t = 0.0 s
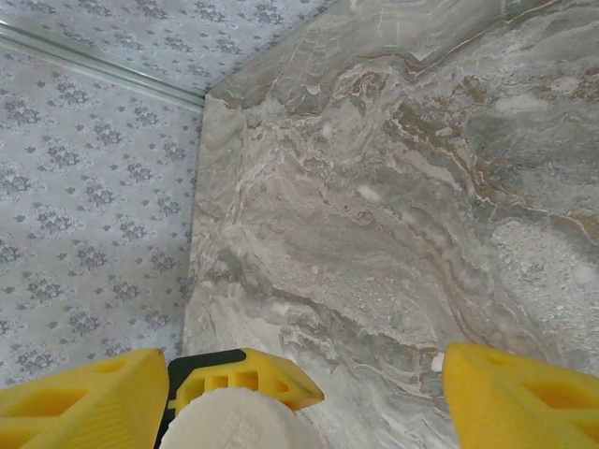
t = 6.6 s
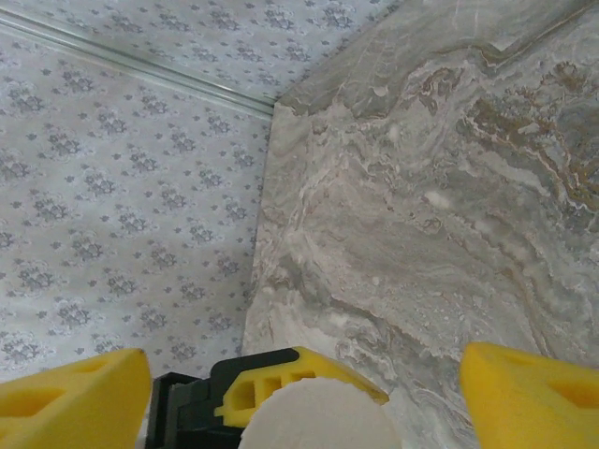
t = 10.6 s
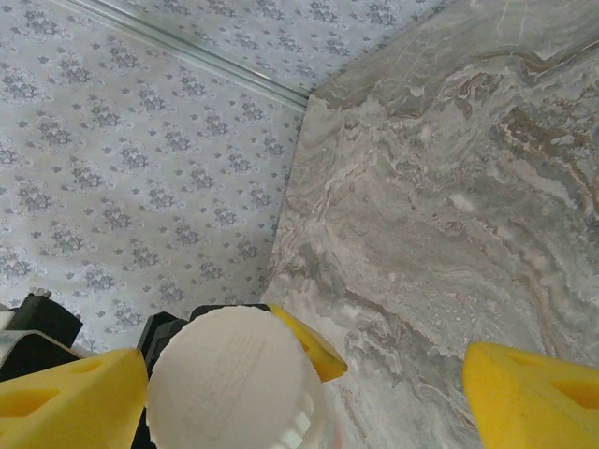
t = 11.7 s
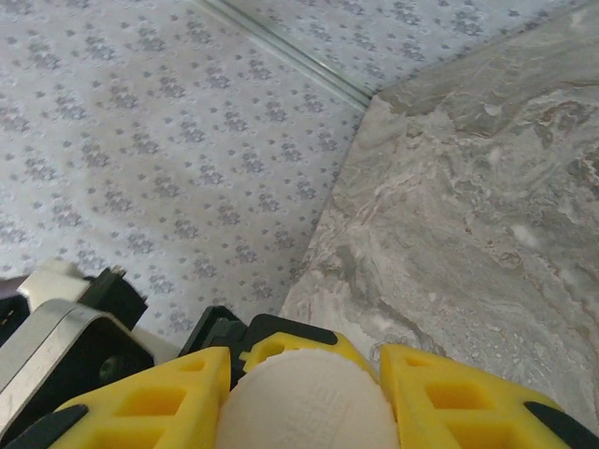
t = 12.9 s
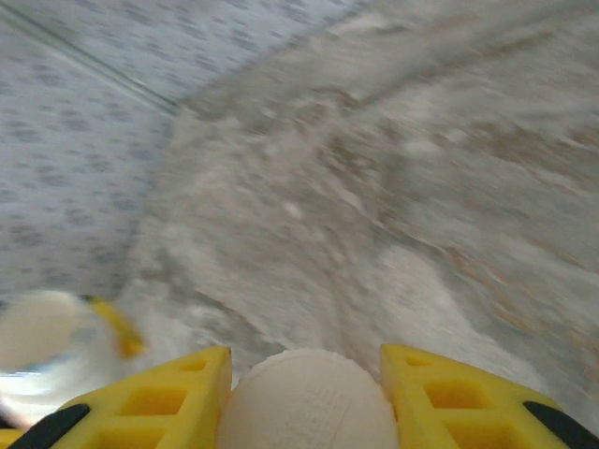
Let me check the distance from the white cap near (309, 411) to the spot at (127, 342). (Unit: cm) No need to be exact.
about 14 cm
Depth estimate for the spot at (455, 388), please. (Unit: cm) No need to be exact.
about 7 cm
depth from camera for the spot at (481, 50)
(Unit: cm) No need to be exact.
about 31 cm
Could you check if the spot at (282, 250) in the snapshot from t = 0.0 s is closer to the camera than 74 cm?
yep
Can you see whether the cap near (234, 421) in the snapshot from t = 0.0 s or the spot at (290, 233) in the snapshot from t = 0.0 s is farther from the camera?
the spot at (290, 233) in the snapshot from t = 0.0 s
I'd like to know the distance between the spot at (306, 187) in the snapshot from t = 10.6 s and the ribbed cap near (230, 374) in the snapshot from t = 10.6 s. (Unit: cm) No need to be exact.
about 59 cm
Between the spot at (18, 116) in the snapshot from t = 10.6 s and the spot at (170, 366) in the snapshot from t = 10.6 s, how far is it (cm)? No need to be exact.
about 70 cm
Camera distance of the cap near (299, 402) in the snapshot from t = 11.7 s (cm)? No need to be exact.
about 8 cm
